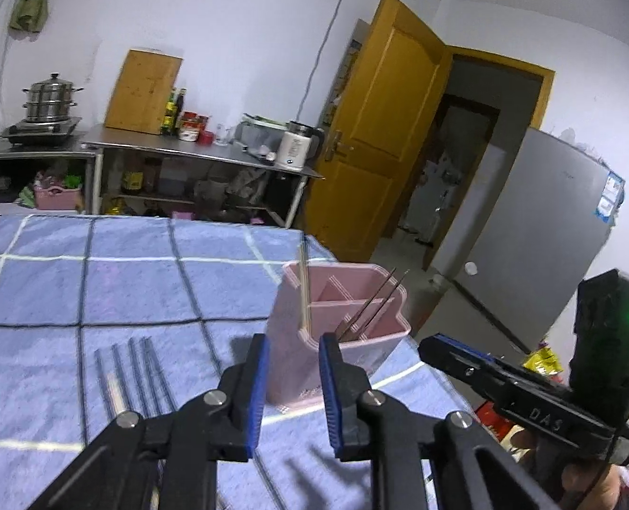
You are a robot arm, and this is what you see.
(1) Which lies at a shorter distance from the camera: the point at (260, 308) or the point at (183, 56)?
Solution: The point at (260, 308).
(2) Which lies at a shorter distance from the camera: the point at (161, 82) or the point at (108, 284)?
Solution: The point at (108, 284).
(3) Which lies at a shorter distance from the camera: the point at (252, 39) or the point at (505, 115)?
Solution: The point at (252, 39).
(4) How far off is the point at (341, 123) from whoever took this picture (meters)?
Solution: About 1.499 m.
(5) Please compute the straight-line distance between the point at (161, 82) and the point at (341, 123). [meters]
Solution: About 0.992 m.
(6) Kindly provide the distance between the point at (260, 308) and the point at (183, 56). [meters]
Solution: About 1.470 m.
